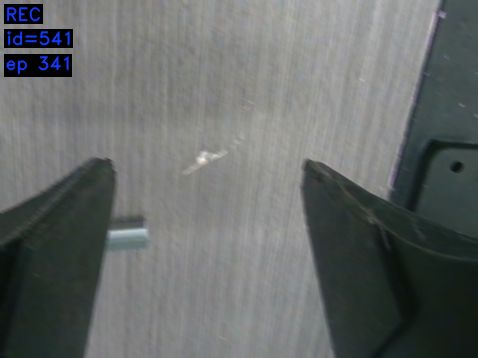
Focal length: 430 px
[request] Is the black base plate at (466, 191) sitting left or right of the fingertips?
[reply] right
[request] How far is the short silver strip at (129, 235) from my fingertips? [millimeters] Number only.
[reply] 92
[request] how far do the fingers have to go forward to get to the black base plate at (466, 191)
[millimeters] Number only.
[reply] 33
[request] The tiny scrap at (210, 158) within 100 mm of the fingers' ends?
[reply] Yes.
